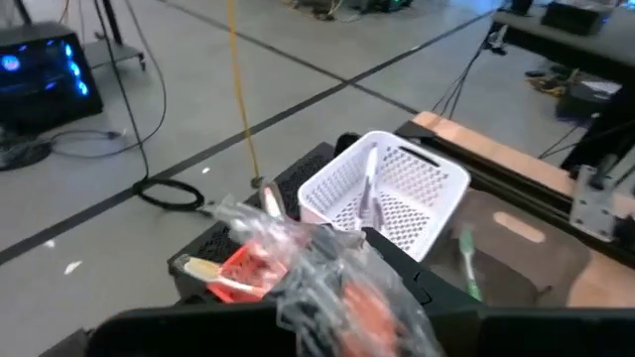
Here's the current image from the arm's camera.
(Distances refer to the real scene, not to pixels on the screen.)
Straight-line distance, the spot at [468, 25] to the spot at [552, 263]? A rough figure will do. 489 cm
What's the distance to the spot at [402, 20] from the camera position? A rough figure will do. 415 cm
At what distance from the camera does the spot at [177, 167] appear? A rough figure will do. 169 cm
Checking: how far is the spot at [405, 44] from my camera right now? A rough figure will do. 349 cm
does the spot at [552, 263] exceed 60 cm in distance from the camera no
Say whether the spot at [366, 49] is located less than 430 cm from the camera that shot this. yes
